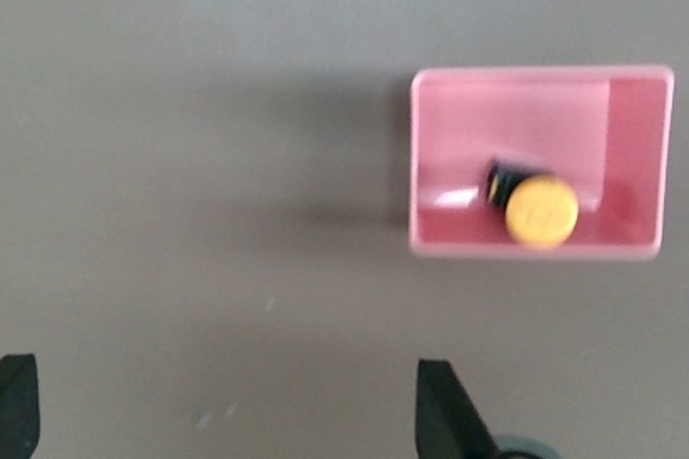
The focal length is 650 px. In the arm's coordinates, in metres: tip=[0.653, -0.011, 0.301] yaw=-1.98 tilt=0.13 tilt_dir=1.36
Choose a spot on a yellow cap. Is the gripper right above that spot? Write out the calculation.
Yellow cap: pixel (544, 206)
Where the gripper would land: (310, 164)
Error right in the image: about 0.139 m
Error up in the image: about -0.008 m
Image right, in the arm's axes = (cos(yaw), sin(yaw)) = (cos(-1.98), sin(-1.98)) = (-0.398, -0.917)
Image up, in the arm's axes = (-sin(yaw), cos(yaw)) = (0.917, -0.398)
Move = error right * image right + error up * image up = 0.139 * (-0.398, -0.917) + (-0.008) * (0.917, -0.398) = (-0.063, -0.124) m
New position = tip + move = (0.653, -0.011) + (-0.063, -0.124) = (0.590, -0.135) m
Length of the move = sqrt((-0.063)^2 + (-0.124)^2) = 0.139 m
Lined up (within 0.02 m)? 0.139 >= 0.02, so no
